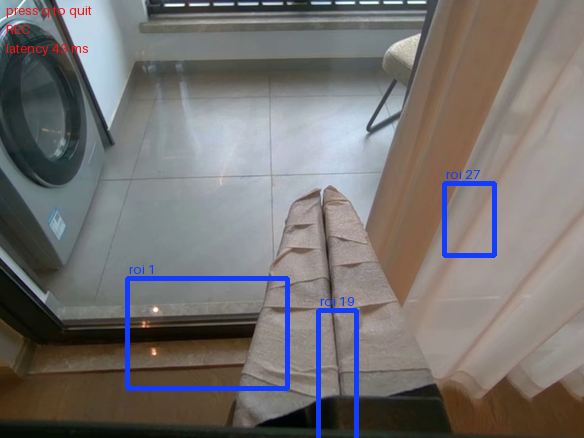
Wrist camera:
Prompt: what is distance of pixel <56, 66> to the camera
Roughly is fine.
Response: approx. 1.2 metres

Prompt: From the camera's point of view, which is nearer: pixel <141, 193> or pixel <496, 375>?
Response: pixel <496, 375>

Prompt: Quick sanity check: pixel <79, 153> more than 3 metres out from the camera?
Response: no

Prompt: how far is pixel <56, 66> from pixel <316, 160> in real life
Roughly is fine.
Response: approx. 1.0 metres

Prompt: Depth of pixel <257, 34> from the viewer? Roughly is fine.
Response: approx. 1.8 metres

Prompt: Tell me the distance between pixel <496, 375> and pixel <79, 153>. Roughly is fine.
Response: approx. 1.4 metres

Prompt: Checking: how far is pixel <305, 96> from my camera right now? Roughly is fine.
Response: approx. 1.9 metres

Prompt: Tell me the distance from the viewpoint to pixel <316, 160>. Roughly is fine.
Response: approx. 1.6 metres

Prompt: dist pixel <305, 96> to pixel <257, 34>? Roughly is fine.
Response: approx. 0.4 metres

